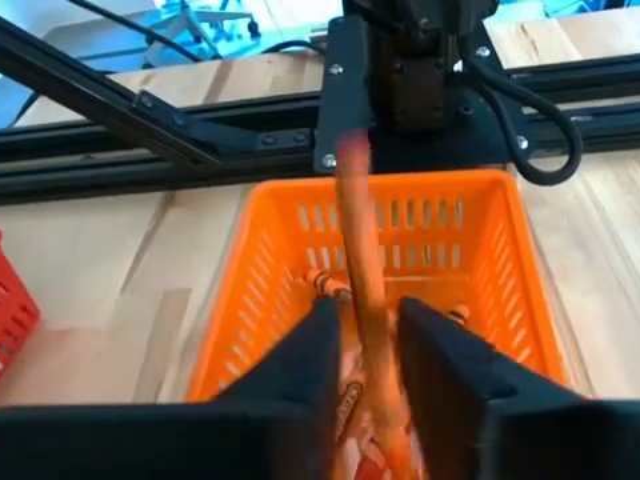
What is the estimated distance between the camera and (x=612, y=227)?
0.712ft

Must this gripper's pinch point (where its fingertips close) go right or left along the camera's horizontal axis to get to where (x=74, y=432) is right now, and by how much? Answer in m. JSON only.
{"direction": "left", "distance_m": 0.034}

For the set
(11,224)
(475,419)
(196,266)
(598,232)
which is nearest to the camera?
(475,419)

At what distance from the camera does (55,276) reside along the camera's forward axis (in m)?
0.266

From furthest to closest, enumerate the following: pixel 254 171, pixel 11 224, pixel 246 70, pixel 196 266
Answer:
pixel 246 70
pixel 11 224
pixel 254 171
pixel 196 266

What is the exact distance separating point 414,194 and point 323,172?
0.075 meters

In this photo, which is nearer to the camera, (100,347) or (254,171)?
(100,347)

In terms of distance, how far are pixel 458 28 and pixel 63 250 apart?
0.875 ft

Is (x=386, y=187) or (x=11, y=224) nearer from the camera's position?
(x=386, y=187)

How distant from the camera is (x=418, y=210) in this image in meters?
0.191

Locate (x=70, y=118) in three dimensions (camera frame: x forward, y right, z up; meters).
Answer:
(0.398, -0.228, 0.112)

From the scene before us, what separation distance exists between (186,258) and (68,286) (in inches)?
2.82

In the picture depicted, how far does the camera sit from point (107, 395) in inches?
8.10

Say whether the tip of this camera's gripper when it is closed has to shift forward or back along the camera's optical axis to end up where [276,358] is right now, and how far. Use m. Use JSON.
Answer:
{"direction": "back", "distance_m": 0.038}

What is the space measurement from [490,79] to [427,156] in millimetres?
52

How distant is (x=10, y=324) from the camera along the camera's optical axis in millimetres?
221

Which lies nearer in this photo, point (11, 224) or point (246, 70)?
point (11, 224)

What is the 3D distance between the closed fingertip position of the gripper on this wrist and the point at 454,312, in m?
0.096

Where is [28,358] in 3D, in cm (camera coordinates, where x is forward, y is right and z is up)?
(22.9, -15.2, -6.2)

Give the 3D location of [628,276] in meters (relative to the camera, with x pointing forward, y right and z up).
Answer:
(0.197, 0.146, -0.017)

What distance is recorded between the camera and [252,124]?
31.4 centimetres

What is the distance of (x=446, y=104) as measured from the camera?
244 millimetres

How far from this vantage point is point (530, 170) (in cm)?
22.0

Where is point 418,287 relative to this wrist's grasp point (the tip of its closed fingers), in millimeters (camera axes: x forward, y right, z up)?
(101, 34, -5)

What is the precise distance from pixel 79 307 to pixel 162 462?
24.4 centimetres

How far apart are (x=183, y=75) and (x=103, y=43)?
2.814 metres

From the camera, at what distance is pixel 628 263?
0.202m
